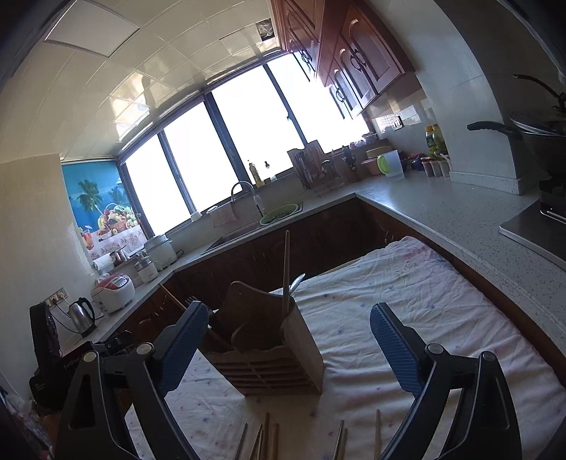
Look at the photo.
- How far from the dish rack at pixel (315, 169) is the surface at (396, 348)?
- 160 cm.
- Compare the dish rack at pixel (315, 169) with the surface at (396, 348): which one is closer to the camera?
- The surface at (396, 348).
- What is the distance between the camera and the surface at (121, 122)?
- 143 cm.
